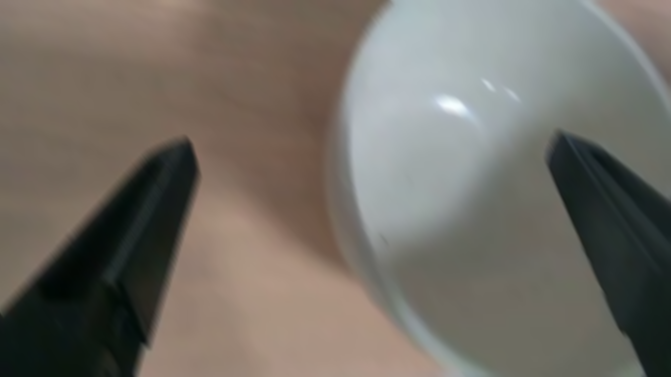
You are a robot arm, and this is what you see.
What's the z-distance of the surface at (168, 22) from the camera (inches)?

7.4 in

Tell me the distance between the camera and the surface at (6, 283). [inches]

6.2 in

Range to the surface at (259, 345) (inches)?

7.1 in

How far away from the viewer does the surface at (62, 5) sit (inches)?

6.9 in

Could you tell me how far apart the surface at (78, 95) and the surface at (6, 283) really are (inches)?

2.7 in

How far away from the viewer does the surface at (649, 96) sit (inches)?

7.0 in

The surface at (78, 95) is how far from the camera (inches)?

6.8 in

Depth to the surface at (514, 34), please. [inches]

7.1 in

